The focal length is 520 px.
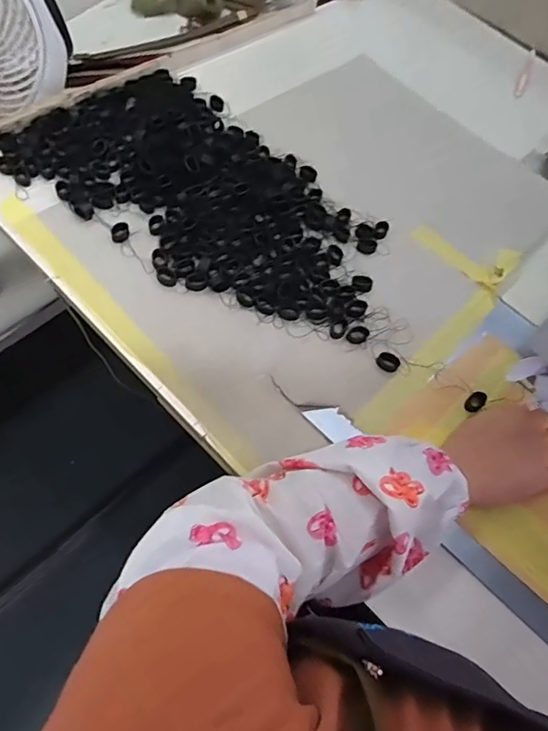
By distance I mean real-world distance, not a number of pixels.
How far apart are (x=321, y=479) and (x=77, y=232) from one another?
338 mm

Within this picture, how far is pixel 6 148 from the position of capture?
1.789 feet

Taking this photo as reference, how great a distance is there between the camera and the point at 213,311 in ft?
1.615

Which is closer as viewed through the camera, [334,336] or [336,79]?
[334,336]

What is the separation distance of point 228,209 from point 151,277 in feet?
0.372

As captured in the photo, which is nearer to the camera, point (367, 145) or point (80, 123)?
point (80, 123)

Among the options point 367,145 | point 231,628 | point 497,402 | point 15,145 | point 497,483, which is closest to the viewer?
point 231,628

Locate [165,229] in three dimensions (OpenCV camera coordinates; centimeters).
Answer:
(-10.7, -13.4, 51.6)

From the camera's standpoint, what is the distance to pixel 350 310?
1.655 ft

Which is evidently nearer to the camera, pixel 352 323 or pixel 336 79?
pixel 352 323

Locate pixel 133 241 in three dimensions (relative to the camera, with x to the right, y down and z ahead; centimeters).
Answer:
(-13.7, -12.1, 51.2)

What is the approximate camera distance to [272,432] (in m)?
0.449

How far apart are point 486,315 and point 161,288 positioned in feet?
1.064

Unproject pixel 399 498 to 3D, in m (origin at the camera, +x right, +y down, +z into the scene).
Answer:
(0.083, 0.088, 0.347)

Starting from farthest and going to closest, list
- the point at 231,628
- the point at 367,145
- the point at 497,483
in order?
the point at 367,145
the point at 497,483
the point at 231,628

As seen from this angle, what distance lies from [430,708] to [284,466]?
0.628ft

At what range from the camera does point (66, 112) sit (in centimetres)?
57.4

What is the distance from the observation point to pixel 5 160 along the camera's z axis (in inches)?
21.16

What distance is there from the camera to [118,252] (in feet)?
1.656

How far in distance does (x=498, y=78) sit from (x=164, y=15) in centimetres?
54.0

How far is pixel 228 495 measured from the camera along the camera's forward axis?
0.303 meters

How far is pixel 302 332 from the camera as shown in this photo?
49.5 cm

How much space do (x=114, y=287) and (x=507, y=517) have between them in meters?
0.398
